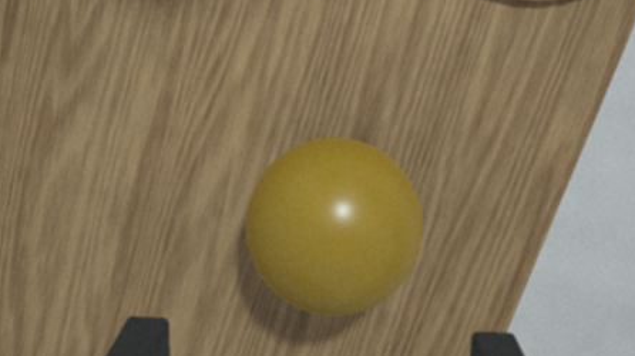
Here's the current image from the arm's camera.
Prompt: vertical offset of the ball from the tool axis in the end effector's frame? Reply in plain English.
Response: Estimate: 1.2 cm up.

Prompt: Compute the distance between the fingertips and the spot at (632,201). Reply in plain English.
Response: The spot at (632,201) is 15.3 cm away.

Prompt: Tell me the along-axis distance from the gripper's tips to the ball. Reply in plain English.
Response: Around 4.2 cm forward.

